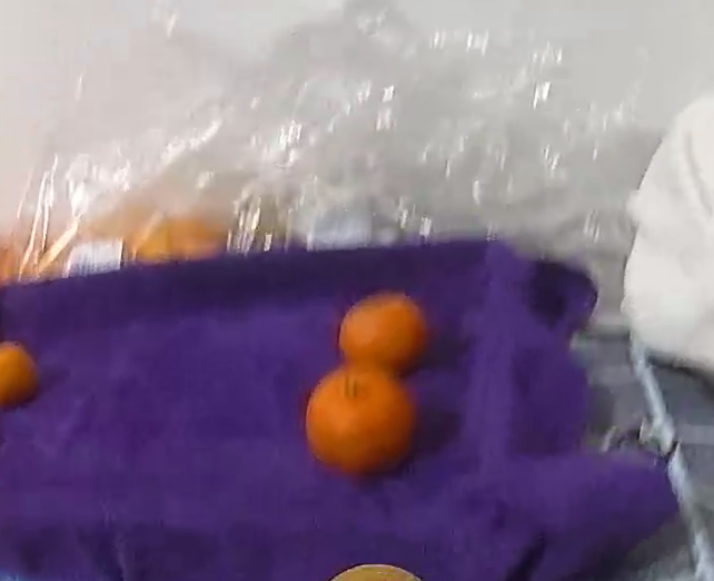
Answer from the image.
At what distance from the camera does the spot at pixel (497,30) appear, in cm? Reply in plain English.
The distance from the camera to the spot at pixel (497,30) is 47.1 cm.
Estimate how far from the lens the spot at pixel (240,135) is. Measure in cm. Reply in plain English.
The spot at pixel (240,135) appears at a camera distance of 47.8 cm.
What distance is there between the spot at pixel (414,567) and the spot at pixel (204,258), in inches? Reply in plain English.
In the real scene, the spot at pixel (414,567) and the spot at pixel (204,258) are separated by 10.0 in, point to point.
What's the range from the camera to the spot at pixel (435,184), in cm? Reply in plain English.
In this image, the depth of the spot at pixel (435,184) is roughly 43.9 cm.
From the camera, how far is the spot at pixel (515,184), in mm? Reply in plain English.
The camera is separated from the spot at pixel (515,184) by 440 mm.
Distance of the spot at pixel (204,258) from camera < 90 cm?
Yes.
